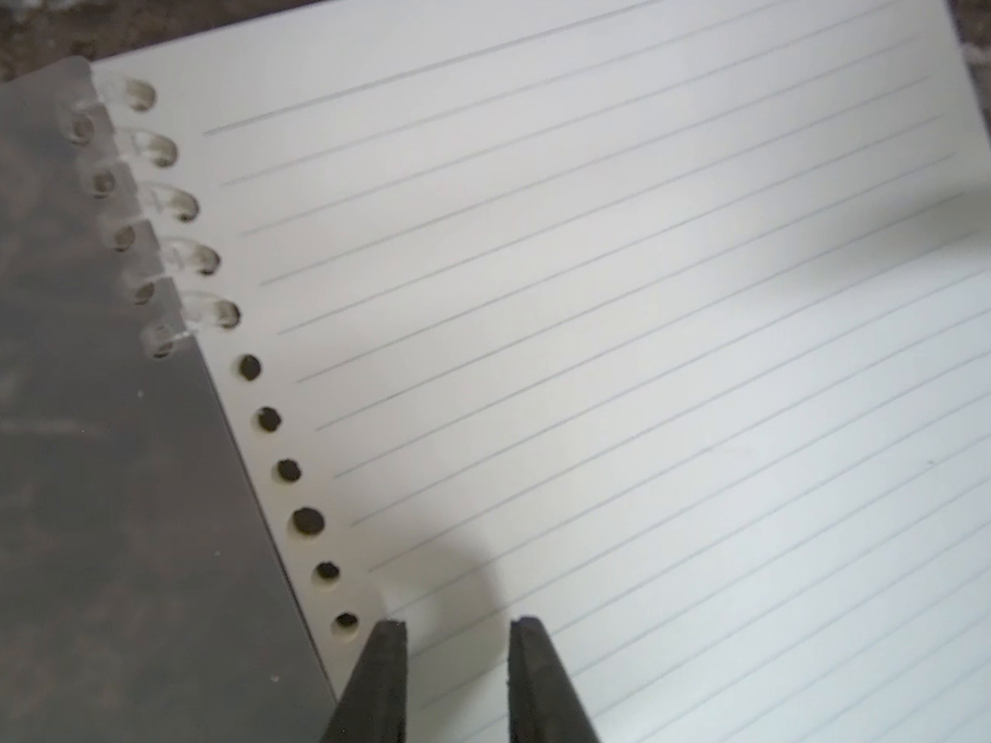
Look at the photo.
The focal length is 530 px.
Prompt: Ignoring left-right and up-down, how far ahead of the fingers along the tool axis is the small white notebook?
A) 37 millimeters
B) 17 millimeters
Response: A

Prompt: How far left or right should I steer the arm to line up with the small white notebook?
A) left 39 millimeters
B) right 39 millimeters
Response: B

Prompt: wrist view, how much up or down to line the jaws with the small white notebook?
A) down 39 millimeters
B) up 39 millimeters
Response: B

